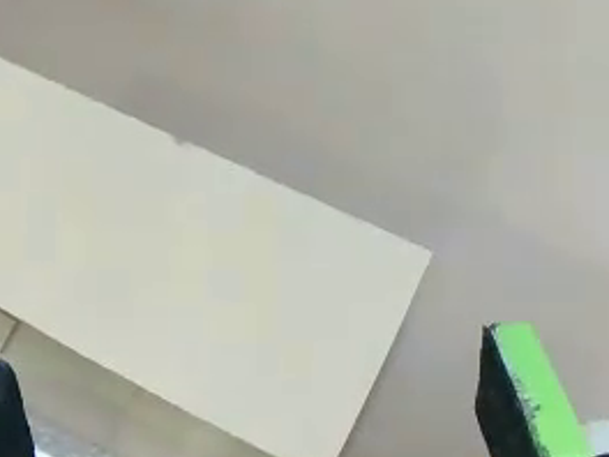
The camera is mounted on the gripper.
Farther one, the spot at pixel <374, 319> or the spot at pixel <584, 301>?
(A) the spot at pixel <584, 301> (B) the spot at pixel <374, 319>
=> A
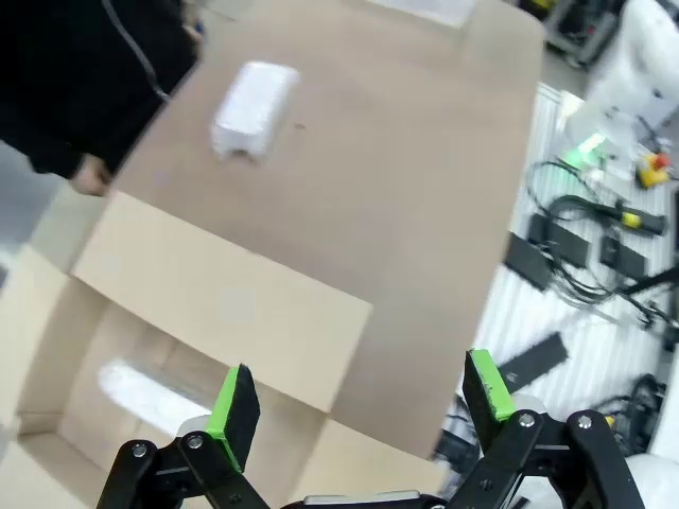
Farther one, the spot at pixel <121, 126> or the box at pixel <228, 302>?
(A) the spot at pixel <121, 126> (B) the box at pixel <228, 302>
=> A
